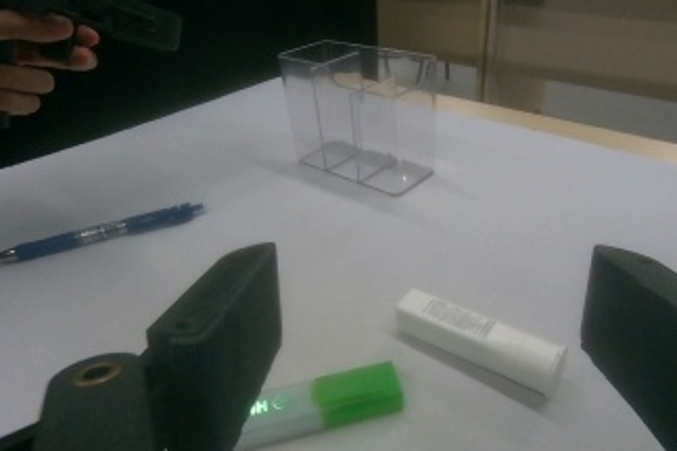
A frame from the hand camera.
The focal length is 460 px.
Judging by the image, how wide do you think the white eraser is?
2.3 cm
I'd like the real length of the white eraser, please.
8.9 cm
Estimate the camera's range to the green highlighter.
21.0 cm
